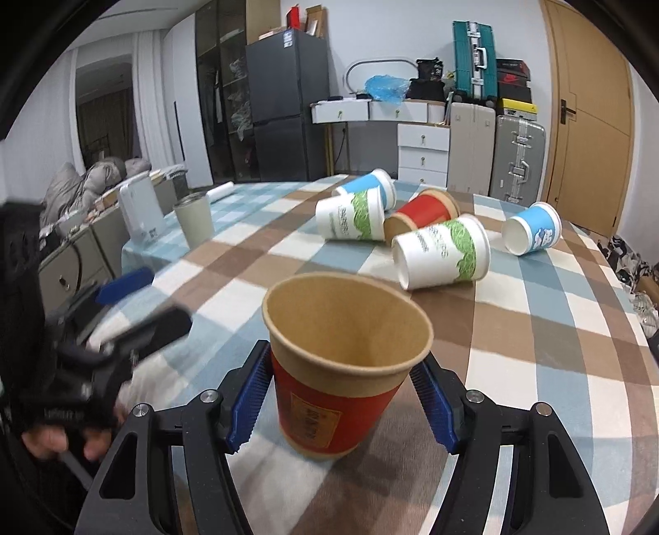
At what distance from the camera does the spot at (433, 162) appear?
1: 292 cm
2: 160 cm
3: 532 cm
2
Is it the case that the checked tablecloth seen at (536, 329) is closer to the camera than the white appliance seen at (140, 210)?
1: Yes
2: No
1
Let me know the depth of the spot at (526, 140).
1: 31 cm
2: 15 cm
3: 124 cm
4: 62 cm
3
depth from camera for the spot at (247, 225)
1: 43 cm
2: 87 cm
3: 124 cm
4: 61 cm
1
